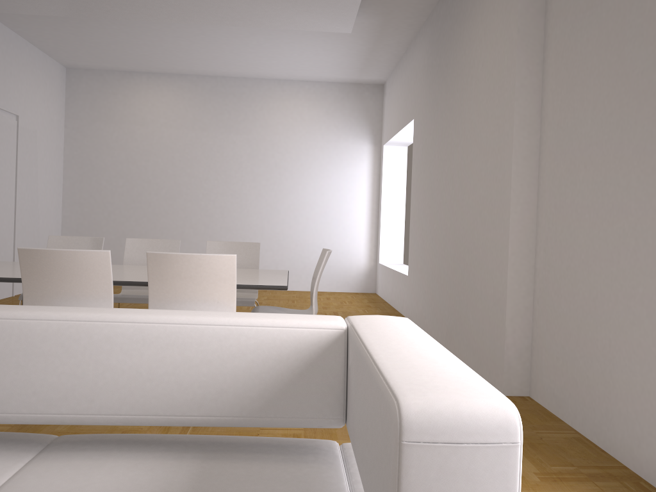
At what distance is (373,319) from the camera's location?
1.49 metres

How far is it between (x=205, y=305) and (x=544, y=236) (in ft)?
7.17

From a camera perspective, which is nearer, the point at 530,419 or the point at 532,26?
the point at 530,419

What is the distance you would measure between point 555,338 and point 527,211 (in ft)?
2.81

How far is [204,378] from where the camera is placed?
4.51 feet

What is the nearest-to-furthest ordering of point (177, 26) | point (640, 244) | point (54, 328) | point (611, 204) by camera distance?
point (54, 328), point (640, 244), point (611, 204), point (177, 26)

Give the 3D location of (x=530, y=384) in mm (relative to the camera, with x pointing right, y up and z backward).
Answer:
(1357, -1011, -3813)

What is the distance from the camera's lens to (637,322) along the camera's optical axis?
2663mm

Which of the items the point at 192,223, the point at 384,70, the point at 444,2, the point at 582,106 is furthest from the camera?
the point at 192,223

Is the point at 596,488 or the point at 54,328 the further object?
the point at 596,488

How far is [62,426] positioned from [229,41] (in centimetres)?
579

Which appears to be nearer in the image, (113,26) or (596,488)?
(596,488)

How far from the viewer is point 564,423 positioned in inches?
130

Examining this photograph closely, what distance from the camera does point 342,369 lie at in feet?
4.60

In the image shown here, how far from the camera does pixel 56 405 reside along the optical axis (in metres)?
1.34

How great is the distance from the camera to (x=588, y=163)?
3.16m

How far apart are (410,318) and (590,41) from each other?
4.20m

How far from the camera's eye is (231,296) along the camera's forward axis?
3099mm

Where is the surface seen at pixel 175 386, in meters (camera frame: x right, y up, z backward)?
(-0.37, -0.37, -1.37)

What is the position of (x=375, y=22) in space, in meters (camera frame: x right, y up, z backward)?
(0.56, 2.48, -6.64)

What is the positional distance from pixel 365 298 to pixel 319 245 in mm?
1268

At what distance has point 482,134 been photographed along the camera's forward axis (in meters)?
4.42

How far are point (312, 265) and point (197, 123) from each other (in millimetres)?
3003
